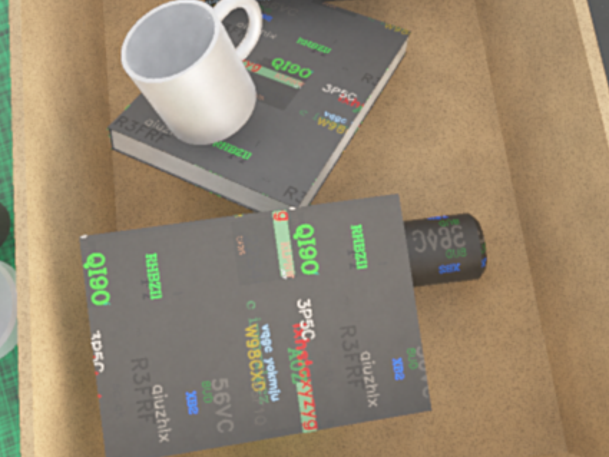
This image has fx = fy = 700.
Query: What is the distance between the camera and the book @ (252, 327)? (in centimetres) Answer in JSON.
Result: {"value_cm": 48.4}
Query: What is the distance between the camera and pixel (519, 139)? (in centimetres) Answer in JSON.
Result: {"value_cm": 63.8}
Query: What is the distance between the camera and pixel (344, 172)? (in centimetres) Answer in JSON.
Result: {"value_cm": 68.6}
